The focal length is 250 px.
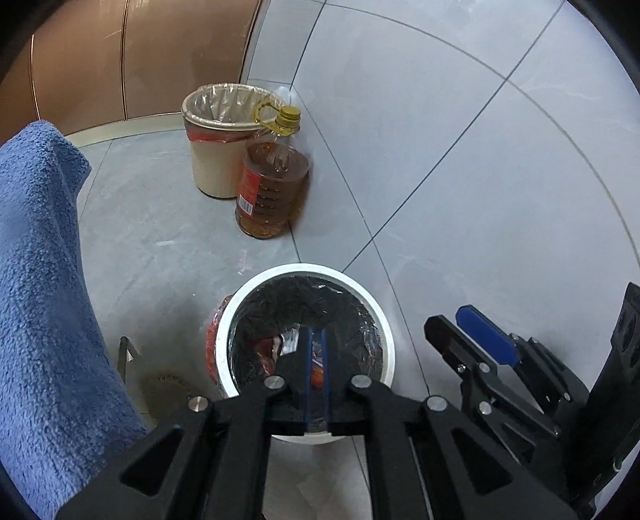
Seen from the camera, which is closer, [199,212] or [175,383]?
[175,383]

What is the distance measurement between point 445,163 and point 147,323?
2.087 ft

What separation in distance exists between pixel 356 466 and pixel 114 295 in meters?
0.72

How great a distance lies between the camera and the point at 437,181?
0.24 meters

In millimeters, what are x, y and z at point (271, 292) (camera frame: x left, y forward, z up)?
(66, 360, -35)

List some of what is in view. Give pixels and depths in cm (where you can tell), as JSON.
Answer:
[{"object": "white bin", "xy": [304, 267], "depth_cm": 36.0}, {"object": "clear liner", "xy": [218, 132]}, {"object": "large oil bottle", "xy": [272, 188], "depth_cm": 51.3}]

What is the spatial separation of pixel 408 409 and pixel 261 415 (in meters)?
0.05

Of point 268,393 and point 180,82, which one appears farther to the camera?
point 180,82

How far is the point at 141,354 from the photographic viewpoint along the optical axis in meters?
0.43

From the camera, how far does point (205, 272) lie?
1.886 feet

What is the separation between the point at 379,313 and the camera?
1.175 feet

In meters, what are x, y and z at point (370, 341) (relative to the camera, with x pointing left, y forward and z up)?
(-0.085, 0.367, -0.113)

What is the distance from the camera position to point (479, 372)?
0.311 feet

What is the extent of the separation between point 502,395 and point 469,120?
25.1 centimetres

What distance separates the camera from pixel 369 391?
0.07 m

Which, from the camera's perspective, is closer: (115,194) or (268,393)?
(268,393)

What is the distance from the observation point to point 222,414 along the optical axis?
0.216ft

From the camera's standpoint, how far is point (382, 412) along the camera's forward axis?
0.06m
